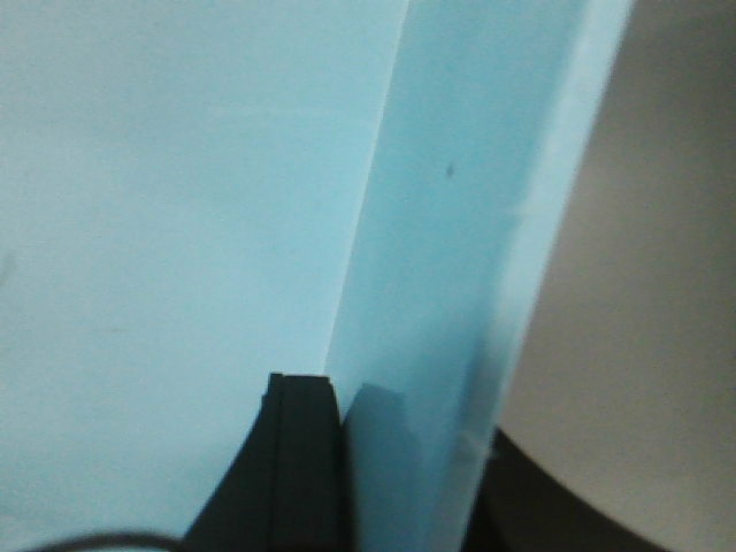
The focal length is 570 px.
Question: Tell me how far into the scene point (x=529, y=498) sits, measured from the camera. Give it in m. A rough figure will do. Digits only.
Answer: 0.07

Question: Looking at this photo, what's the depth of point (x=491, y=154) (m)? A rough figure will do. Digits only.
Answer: 0.07

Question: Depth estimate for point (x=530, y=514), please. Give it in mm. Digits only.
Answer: 69

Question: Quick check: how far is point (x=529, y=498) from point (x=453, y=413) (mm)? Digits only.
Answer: 17

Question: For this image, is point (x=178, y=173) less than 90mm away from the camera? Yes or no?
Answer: no

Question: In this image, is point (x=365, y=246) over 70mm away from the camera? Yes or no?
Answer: yes

